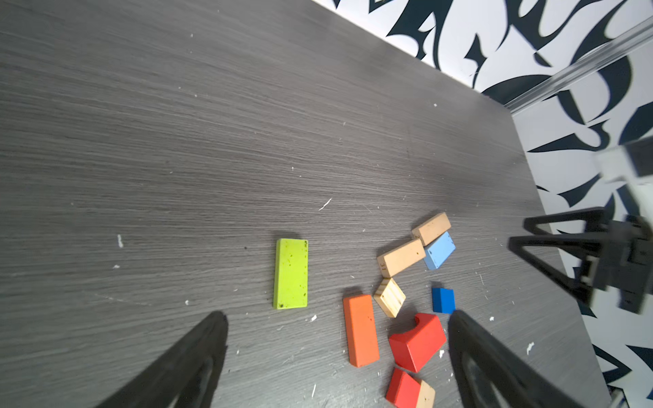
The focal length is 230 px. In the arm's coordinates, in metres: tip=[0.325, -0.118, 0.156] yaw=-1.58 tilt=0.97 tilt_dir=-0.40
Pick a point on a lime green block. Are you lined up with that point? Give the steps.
Lime green block: at (291, 271)
Going straight down, the gripper lands at: (256, 312)
Error right in the picture: about 0.027 m
Error up in the picture: about 0.033 m
Picture right, in the arm's axes = (cos(yaw), sin(yaw)) = (cos(-1.58), sin(-1.58)) = (-0.009, -1.000)
Picture up, in the arm's axes = (-sin(yaw), cos(yaw)) = (1.000, -0.009)
Move = error right * picture right + error up * picture up = 0.027 * (-0.009, -1.000) + 0.033 * (1.000, -0.009) = (0.033, -0.027) m
Target = tip + move = (0.325, -0.118) + (0.033, -0.027) = (0.358, -0.145) m
Length of the move = sqrt(0.033^2 + (-0.027)^2) = 0.043 m
Lined up (within 0.02 m)? 0.043 >= 0.02, so no
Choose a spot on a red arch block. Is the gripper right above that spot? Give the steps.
Red arch block: at (413, 346)
Going straight down, the gripper lands at: (256, 312)
Error right in the picture: about 0.166 m
Error up in the picture: about -0.035 m
Picture right, in the arm's axes = (cos(yaw), sin(yaw)) = (cos(-1.58), sin(-1.58)) = (-0.009, -1.000)
Picture up, in the arm's axes = (-sin(yaw), cos(yaw)) = (1.000, -0.009)
Move = error right * picture right + error up * picture up = 0.166 * (-0.009, -1.000) + (-0.035) * (1.000, -0.009) = (-0.036, -0.166) m
Target = tip + move = (0.325, -0.118) + (-0.036, -0.166) = (0.289, -0.284) m
Length of the move = sqrt((-0.036)^2 + (-0.166)^2) = 0.170 m
Lined up (within 0.02 m)? 0.170 >= 0.02, so no
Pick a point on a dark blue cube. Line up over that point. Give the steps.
Dark blue cube: at (443, 295)
Going straight down, the gripper lands at: (256, 312)
Error right in the picture: about 0.247 m
Error up in the picture: about 0.012 m
Picture right, in the arm's axes = (cos(yaw), sin(yaw)) = (cos(-1.58), sin(-1.58)) = (-0.009, -1.000)
Picture up, in the arm's axes = (-sin(yaw), cos(yaw)) = (1.000, -0.009)
Move = error right * picture right + error up * picture up = 0.247 * (-0.009, -1.000) + 0.012 * (1.000, -0.009) = (0.010, -0.247) m
Target = tip + move = (0.325, -0.118) + (0.010, -0.247) = (0.335, -0.365) m
Length of the move = sqrt(0.010^2 + (-0.247)^2) = 0.247 m
Lined up before moving (within 0.02 m)? 0.247 >= 0.02, so no
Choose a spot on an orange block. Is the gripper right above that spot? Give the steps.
Orange block: at (359, 312)
Going straight down, the gripper lands at: (256, 312)
Error right in the picture: about 0.105 m
Error up in the picture: about -0.003 m
Picture right, in the arm's axes = (cos(yaw), sin(yaw)) = (cos(-1.58), sin(-1.58)) = (-0.009, -1.000)
Picture up, in the arm's axes = (-sin(yaw), cos(yaw)) = (1.000, -0.009)
Move = error right * picture right + error up * picture up = 0.105 * (-0.009, -1.000) + (-0.003) * (1.000, -0.009) = (-0.004, -0.105) m
Target = tip + move = (0.325, -0.118) + (-0.004, -0.105) = (0.321, -0.223) m
Length of the move = sqrt((-0.004)^2 + (-0.105)^2) = 0.105 m
Lined up (within 0.02 m)? 0.105 >= 0.02, so no
